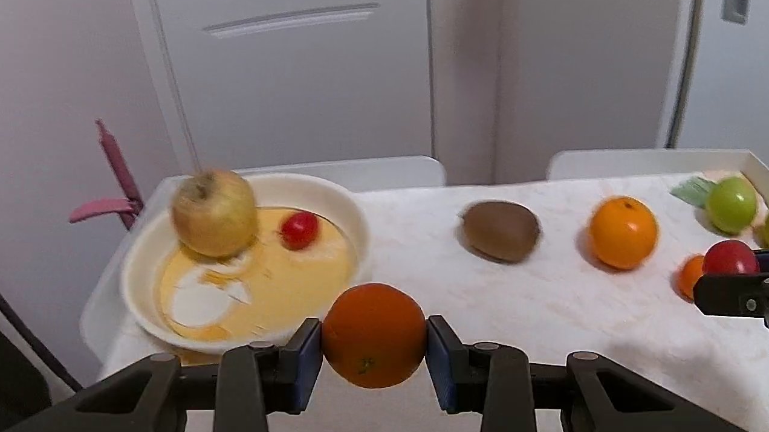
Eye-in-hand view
Q: If the camera swivels sideways, in which direction, right or left, does the apple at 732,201 get centred before it is lost?
A: Right.
Q: Suppose wrapping paper unrolled sideways across the frame reached the apple first and the orange at 373,332 second. Which edge, right or left, did it start at?
A: Right.
Q: If depth is the z coordinate along the optical axis, pointing away from the lens, is the depth of the orange at 373,332 higher than that of the apple?
A: No.
Q: Starting at the camera, which would the arm touch after the shorter straight move, the orange at 373,332 or the apple?
A: The orange.
